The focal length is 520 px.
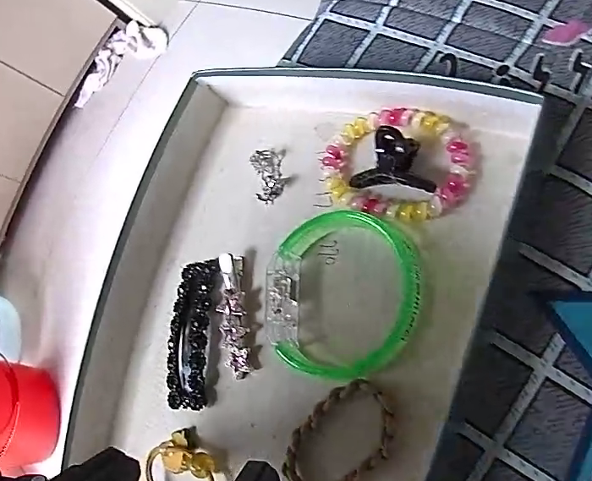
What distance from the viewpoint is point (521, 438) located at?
18.6cm

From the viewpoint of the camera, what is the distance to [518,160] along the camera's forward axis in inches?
8.56

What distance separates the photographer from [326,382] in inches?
9.12

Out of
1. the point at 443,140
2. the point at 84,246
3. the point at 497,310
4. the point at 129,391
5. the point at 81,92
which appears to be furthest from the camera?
the point at 81,92

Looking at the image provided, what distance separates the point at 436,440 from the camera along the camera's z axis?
17.0cm

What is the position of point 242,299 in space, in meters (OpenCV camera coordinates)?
(-0.028, 0.029, 0.265)

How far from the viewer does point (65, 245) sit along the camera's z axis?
1.39m

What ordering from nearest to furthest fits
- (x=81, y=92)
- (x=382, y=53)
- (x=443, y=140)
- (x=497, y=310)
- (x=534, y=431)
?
1. (x=534, y=431)
2. (x=497, y=310)
3. (x=443, y=140)
4. (x=382, y=53)
5. (x=81, y=92)

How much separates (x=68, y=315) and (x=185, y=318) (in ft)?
3.85

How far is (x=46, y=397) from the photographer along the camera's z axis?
3.981ft

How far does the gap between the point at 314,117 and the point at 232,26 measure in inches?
44.62

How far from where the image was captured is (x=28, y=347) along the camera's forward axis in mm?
1387

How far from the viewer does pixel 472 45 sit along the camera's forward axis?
25.3cm

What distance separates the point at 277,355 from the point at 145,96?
130.1 cm

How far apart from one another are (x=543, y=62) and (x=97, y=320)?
0.28 meters

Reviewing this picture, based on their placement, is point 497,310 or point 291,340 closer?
point 497,310

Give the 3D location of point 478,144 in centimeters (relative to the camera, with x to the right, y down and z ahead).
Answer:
(8.2, -4.7, 23.0)

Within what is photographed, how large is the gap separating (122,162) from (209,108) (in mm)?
1114

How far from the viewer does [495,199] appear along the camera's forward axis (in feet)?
0.71

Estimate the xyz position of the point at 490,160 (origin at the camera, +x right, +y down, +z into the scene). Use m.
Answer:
(0.086, -0.039, 0.224)

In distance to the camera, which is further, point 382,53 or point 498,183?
point 382,53

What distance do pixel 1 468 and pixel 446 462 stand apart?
50.91 inches

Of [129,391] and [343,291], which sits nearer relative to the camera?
[343,291]
